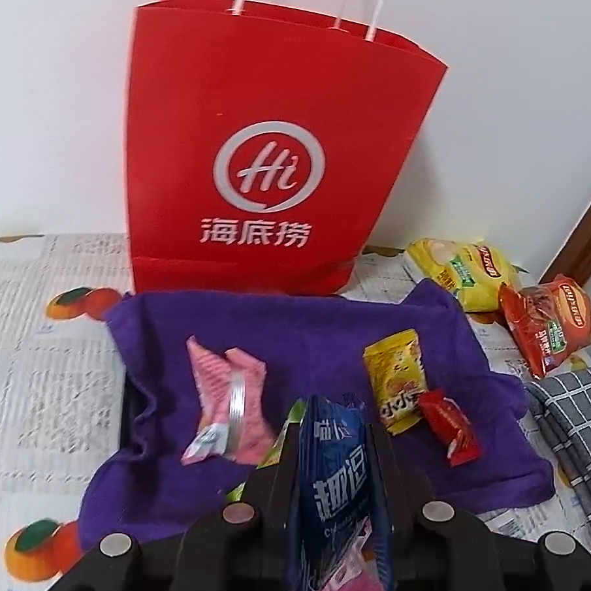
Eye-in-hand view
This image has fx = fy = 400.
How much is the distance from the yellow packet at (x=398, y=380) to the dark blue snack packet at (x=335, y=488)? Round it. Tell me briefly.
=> Roughly 24 centimetres in a straight line.
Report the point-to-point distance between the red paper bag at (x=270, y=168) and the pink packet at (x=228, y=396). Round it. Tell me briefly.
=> Close to 17 centimetres.
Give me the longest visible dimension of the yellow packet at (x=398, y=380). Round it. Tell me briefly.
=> About 8 centimetres, I think.
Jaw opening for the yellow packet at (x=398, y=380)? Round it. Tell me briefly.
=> Somewhere near 5 centimetres.
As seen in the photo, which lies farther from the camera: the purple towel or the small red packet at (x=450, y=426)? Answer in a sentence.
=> The purple towel, it's more distant.
